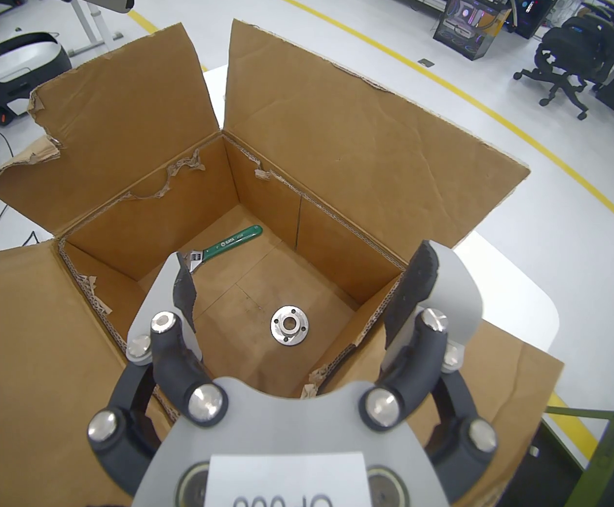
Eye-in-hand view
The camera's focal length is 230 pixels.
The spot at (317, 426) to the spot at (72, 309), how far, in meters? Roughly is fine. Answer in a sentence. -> distance from the spot at (317, 426) to the spot at (72, 309) is roughly 0.24 m
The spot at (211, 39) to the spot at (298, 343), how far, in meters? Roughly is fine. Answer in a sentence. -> distance from the spot at (211, 39) to the spot at (298, 343) is roughly 2.54 m
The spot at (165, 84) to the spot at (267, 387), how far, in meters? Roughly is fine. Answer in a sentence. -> distance from the spot at (165, 84) to the spot at (267, 387) is roughly 0.38 m
